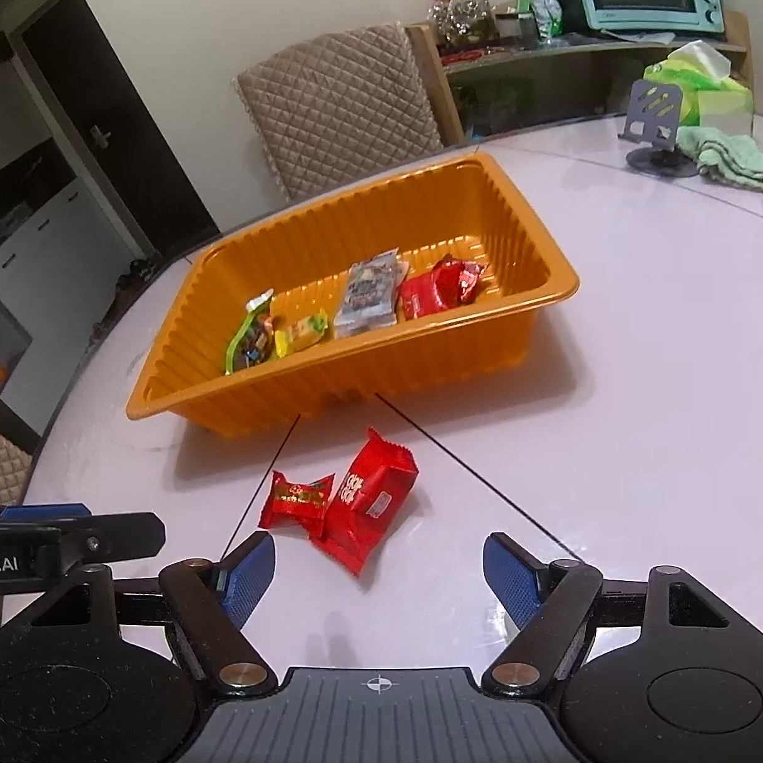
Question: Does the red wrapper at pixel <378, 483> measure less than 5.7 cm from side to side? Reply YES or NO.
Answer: YES

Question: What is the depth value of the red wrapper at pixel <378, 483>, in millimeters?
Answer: 216 mm

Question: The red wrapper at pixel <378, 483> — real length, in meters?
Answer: 0.064 m

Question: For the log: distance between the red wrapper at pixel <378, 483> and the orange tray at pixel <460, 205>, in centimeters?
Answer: 26.4 cm

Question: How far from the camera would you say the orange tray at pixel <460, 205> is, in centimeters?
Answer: 35.5 cm

